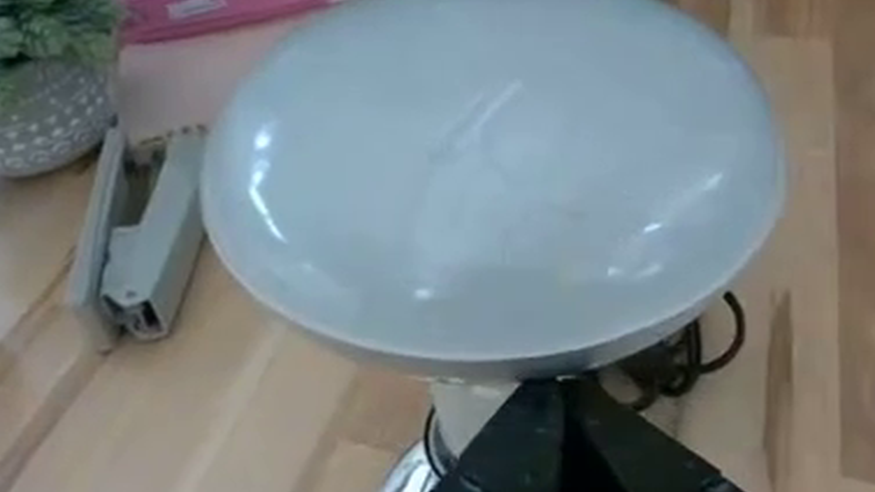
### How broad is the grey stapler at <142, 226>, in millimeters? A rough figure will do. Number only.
49

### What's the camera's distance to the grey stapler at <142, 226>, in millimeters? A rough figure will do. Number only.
338

